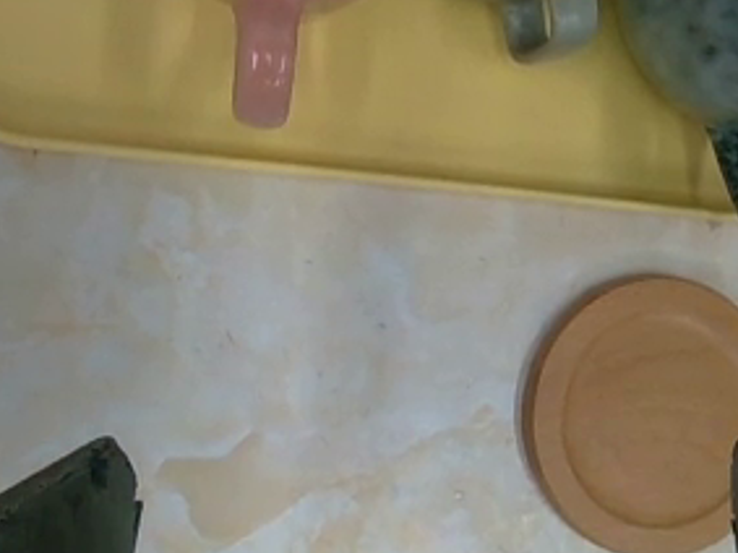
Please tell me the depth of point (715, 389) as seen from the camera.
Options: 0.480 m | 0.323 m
0.323 m
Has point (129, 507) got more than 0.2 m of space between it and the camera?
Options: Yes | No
No
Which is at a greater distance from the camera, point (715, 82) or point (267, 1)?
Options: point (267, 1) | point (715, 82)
point (715, 82)
